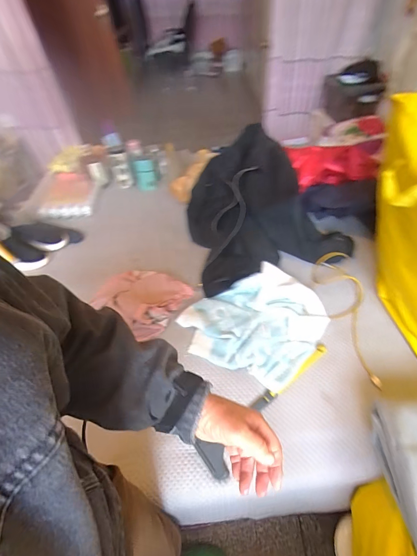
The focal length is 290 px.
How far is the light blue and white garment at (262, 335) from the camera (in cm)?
89.1
